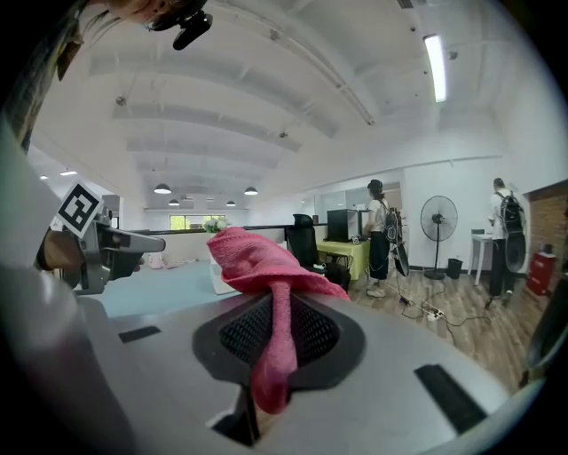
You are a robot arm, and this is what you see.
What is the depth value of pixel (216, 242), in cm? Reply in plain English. Pixel (216, 242) lies at roughly 11.5 cm from the camera.
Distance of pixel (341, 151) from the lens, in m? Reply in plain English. Pixel (341, 151) is at a depth of 3.121 m.
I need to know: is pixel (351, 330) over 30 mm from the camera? yes
